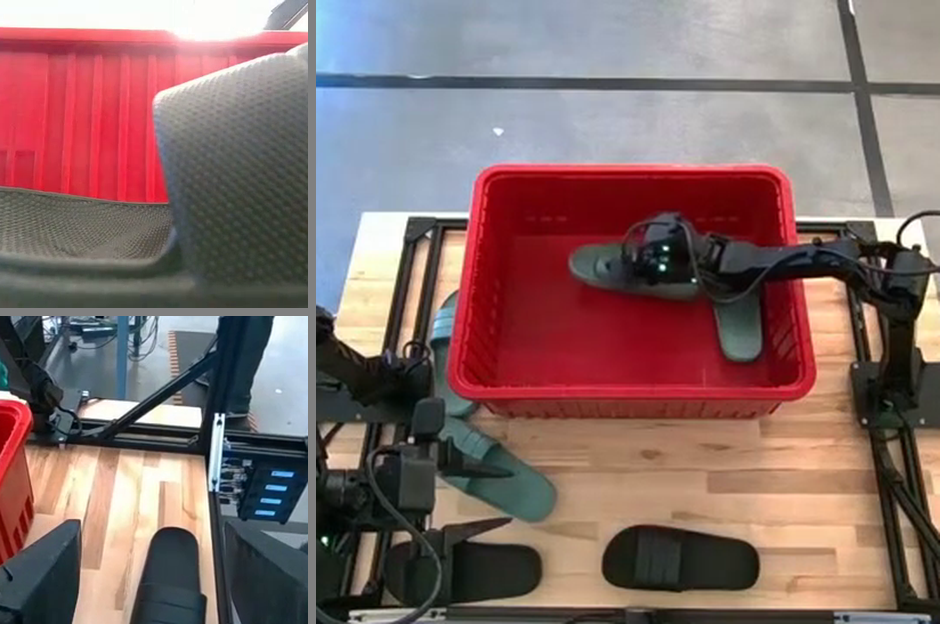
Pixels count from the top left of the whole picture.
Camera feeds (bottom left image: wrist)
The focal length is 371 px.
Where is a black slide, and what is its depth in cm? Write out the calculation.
Position in the image: (169, 591)
Edges: (136, 600), (206, 604)
Span in pixels = √((206 − 136)² + (604 − 600)²) = 70 px
Physical span ≈ 9.3 cm
Distance from the camera = focal length × physical span ÷ span in pixels = 371 × 9.3 ÷ 70 = 49.3 cm
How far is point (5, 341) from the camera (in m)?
0.60
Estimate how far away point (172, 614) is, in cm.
47.9
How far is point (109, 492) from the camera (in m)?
0.72
